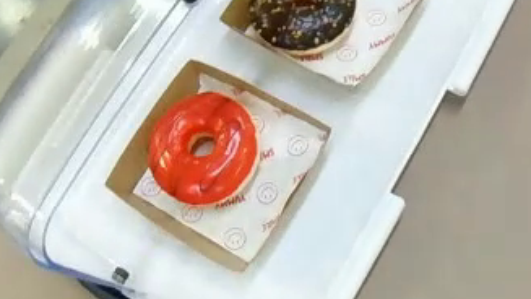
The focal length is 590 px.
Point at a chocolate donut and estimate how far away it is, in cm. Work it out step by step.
Position in the image: (302, 2)
Endpoints: (250, 7), (354, 7)
Size in the image = 354 - 250 = 104 px
True size ≈ 9.0 cm
Distance = focal length * true size / size in the image = 590 * 9.0 / 104 = 51.1 cm
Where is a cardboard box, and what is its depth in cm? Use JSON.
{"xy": [130, 168], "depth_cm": 46.7}
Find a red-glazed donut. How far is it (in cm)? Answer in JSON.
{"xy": [213, 179], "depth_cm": 44.5}
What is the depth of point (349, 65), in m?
0.493
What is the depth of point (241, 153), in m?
0.449
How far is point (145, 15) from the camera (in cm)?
31.1
